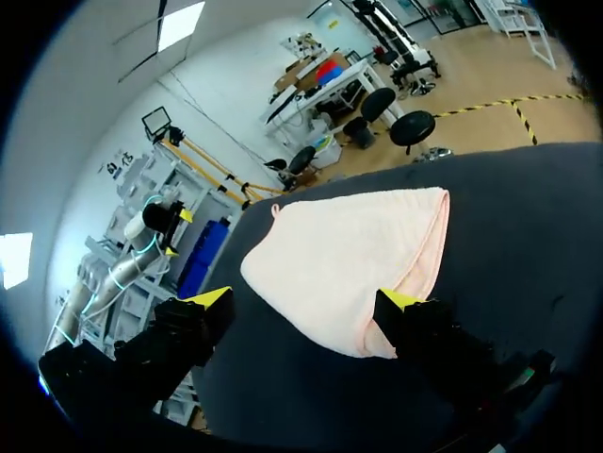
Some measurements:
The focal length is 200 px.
Work out how far the surface at column 442, row 212 is from the surface at column 326, row 228. Give it in cm. Round it.
19 centimetres.
Tell me the distance from the viewpoint to the surface at column 353, row 310. Give it in cm. Round it.
21 centimetres.
Guess how far the surface at column 434, row 130 is from the lens. Give it in cm. Round it.
124 centimetres.
which of the surface at column 175, row 208 and the surface at column 239, row 356 does the camera see from farther away
The surface at column 175, row 208.
How far away does the surface at column 442, row 212 sit from the point where this was shot in cm? Round it.
20 centimetres.
